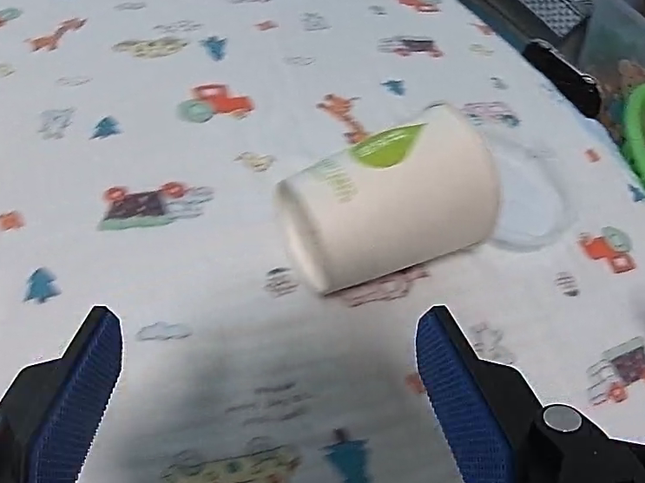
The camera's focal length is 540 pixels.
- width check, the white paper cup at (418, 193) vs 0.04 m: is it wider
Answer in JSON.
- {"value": true}
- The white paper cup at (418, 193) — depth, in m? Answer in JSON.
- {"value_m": 0.209}
